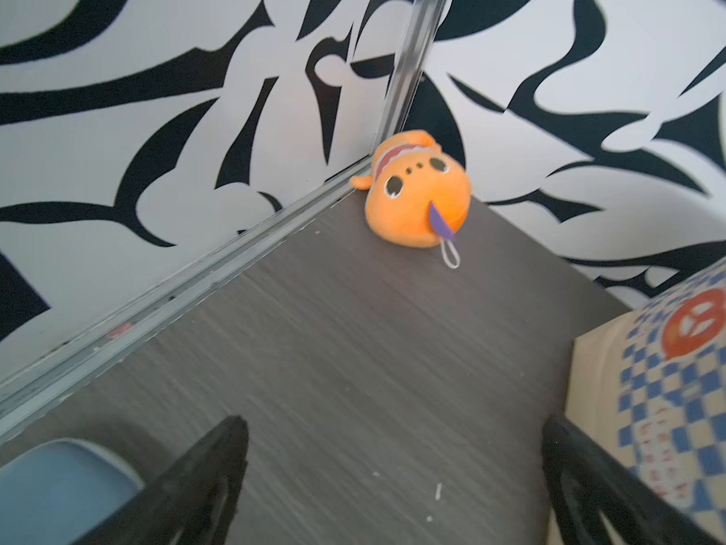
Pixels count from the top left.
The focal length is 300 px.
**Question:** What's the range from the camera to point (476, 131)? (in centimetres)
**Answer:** 46.7 cm

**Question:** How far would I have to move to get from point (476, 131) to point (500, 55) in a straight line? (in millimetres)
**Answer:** 98 mm

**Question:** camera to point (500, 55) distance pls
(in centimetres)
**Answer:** 39.9 cm

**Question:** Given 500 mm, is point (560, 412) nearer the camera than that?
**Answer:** yep

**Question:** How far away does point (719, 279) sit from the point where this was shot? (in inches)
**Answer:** 7.5 in

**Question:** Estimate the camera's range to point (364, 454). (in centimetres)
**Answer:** 23.8 cm

